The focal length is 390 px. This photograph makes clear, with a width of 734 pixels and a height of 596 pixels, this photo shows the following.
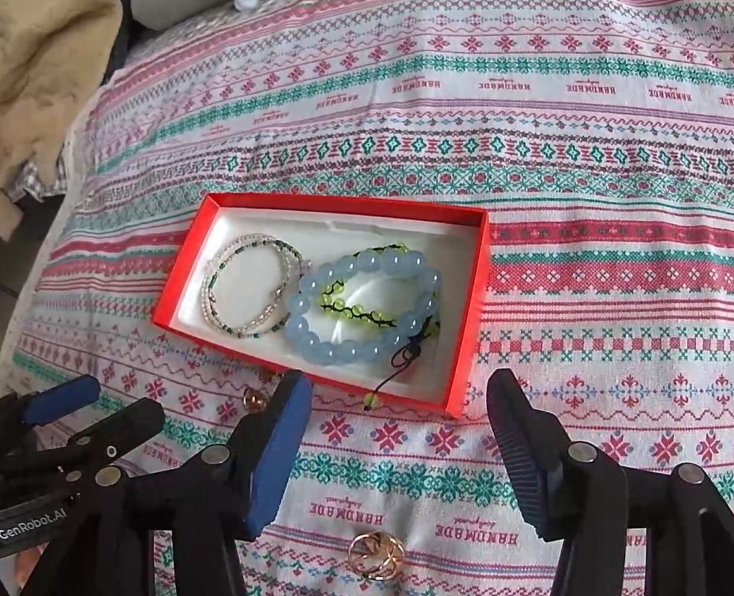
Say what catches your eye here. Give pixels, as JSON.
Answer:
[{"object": "beige blanket", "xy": [33, 60]}]

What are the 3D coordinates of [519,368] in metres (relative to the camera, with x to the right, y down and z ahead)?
(0.086, 0.041, 0.209)

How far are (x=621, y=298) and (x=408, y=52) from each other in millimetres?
284

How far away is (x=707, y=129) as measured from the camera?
0.211 metres

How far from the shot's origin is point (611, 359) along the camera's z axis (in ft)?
0.618

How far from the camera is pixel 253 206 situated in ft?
0.842

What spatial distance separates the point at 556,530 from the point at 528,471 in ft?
0.056

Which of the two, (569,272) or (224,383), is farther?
(224,383)

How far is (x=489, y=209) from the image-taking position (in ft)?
0.808

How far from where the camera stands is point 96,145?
0.526 metres

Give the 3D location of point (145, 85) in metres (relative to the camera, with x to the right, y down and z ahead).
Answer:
(-0.353, -0.319, 0.465)

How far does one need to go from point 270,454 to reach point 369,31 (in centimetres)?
40.3

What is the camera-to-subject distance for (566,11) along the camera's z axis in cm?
26.8

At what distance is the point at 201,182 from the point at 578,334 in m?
0.334

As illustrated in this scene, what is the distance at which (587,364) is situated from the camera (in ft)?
0.636

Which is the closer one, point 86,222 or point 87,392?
point 87,392

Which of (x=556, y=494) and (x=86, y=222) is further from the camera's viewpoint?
(x=86, y=222)

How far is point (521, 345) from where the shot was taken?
0.213 m
